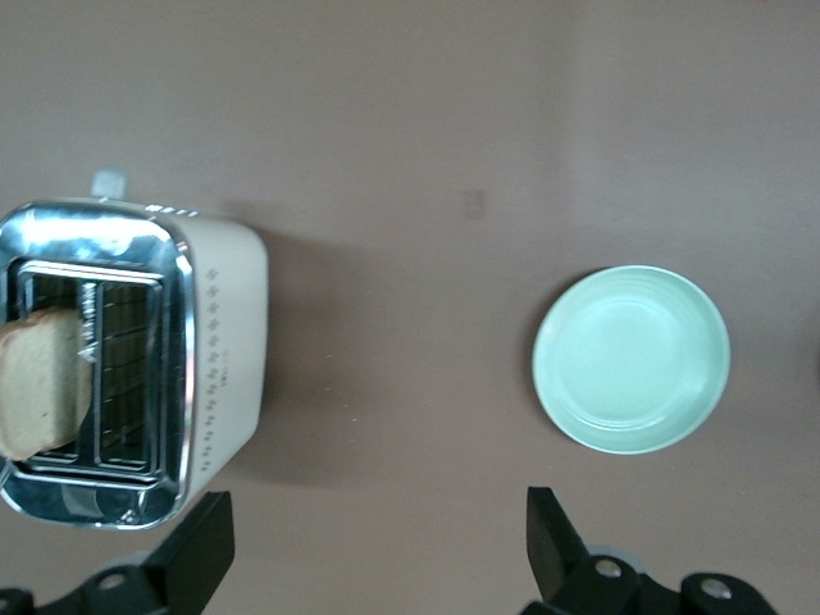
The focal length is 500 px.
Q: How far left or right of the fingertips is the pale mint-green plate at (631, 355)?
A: 0.238 m right, roughly.
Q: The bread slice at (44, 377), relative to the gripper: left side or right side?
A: Left, I think.
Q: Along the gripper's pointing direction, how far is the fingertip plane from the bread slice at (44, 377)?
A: 0.188 m or so.
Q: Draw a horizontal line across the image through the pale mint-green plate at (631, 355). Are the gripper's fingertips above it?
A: No.
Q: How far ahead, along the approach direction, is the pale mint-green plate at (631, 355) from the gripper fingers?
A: Looks like 0.358 m.
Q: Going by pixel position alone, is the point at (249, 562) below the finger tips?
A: Yes.
